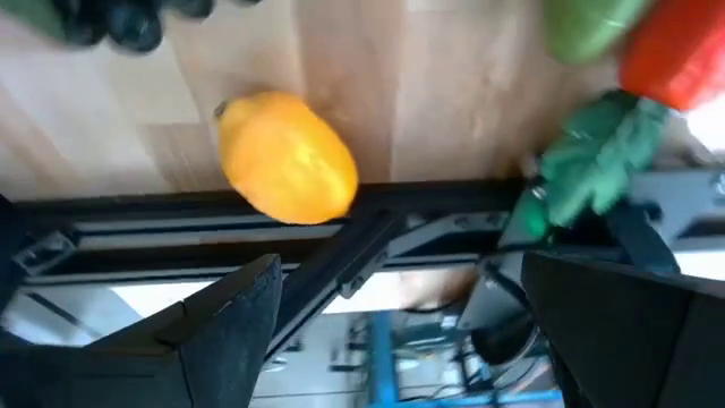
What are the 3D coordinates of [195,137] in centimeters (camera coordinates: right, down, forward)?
(-9.2, -3.6, 19.4)

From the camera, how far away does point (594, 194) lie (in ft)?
0.569

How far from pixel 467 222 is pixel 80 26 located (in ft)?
0.628

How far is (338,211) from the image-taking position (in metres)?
0.179

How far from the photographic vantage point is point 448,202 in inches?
8.75

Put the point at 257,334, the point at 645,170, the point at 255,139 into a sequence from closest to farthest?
the point at 257,334
the point at 255,139
the point at 645,170

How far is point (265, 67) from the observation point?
0.164m

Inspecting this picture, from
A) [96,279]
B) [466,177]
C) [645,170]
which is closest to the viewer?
[645,170]

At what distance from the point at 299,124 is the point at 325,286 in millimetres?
78

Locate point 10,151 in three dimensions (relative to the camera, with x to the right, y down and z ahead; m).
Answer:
(-0.189, -0.028, 0.192)

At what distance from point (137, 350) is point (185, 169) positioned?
0.174 metres

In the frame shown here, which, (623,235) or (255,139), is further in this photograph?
(623,235)

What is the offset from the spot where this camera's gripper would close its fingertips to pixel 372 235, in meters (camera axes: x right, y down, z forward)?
(-0.009, -0.002, 0.093)

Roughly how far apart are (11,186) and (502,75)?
283 millimetres

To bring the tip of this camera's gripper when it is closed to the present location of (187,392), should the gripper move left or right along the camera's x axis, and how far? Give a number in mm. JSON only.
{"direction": "left", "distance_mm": 41}

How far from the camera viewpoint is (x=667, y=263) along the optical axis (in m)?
0.187

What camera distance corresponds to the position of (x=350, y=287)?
0.185 metres

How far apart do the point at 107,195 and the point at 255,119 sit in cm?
13.8

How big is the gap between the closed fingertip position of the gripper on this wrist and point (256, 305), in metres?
0.044

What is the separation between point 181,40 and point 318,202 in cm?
9.0

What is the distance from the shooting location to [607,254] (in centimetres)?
19.7

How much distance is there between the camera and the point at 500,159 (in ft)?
0.729

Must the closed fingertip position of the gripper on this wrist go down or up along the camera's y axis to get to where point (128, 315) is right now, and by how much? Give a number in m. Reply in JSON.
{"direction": "down", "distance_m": 0.083}

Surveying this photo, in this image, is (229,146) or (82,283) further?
(82,283)

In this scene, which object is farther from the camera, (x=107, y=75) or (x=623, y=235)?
(x=623, y=235)

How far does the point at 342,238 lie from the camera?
19.9cm

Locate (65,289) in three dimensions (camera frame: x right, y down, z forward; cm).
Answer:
(-22.4, 6.2, 26.8)
